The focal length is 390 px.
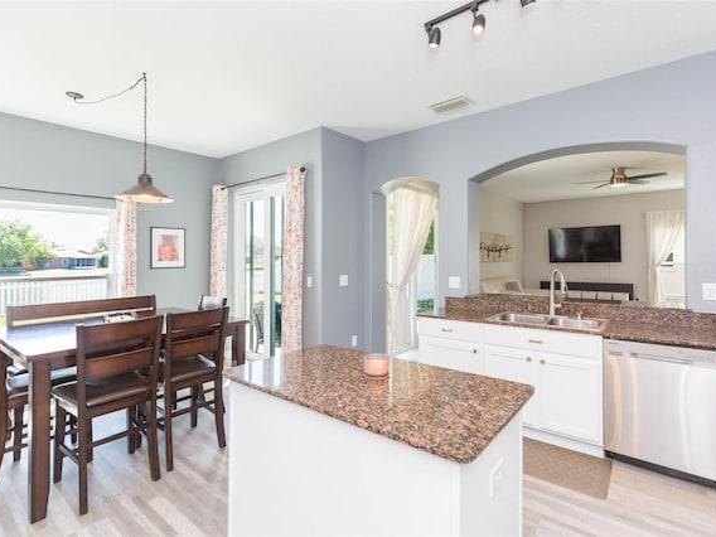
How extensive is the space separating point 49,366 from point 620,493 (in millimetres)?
3221

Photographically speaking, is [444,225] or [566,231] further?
[566,231]

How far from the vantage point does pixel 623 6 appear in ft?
6.79

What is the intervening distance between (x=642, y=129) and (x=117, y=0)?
3.41m

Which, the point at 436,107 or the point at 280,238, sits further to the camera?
the point at 280,238

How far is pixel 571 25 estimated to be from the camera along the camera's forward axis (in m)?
2.23

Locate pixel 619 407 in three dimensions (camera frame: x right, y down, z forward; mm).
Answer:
(1659, 882, 2398)

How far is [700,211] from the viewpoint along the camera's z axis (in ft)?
8.36

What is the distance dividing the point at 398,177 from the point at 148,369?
2912 mm

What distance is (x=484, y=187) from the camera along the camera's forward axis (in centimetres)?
652

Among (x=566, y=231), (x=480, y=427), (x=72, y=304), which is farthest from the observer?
(x=566, y=231)

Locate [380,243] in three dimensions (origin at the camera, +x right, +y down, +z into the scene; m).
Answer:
(0.26, -0.29, 4.52)

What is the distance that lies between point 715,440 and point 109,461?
3.67 metres

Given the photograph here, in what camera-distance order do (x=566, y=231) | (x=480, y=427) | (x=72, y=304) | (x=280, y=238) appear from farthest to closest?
(x=566, y=231) > (x=280, y=238) > (x=72, y=304) > (x=480, y=427)

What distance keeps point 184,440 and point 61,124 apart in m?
3.39

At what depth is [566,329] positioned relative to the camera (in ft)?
8.49

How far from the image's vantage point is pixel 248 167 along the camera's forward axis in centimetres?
487

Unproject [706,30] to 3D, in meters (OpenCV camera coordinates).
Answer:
(2.10, -1.43, 2.27)

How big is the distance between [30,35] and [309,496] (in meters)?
3.04

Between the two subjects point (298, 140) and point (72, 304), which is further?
point (298, 140)

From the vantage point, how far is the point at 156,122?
3.89 meters

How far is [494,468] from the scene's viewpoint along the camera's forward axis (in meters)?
1.17

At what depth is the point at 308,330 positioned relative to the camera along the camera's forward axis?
4.14 metres
